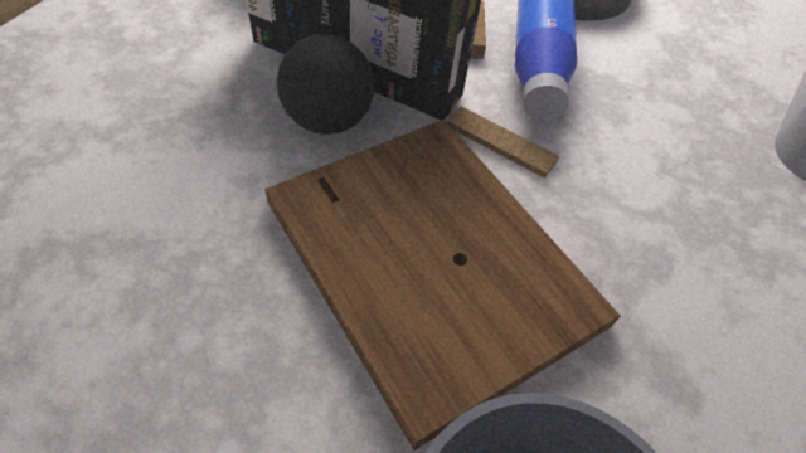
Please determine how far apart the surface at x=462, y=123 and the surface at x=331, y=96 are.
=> around 98 mm
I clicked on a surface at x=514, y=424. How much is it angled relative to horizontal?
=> around 85°
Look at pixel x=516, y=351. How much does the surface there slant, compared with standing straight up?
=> around 90°
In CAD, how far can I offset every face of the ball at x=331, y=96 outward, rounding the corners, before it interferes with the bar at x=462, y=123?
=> around 54 mm
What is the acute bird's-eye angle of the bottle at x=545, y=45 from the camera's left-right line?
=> around 82°
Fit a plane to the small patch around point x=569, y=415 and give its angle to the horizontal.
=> around 88°
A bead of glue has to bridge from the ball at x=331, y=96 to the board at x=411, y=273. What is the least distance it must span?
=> around 18 mm
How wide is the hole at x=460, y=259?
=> around 8 mm
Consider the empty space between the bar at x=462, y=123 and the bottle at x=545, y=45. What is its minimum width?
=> around 18 mm
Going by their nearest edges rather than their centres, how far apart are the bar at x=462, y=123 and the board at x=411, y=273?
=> around 8 mm
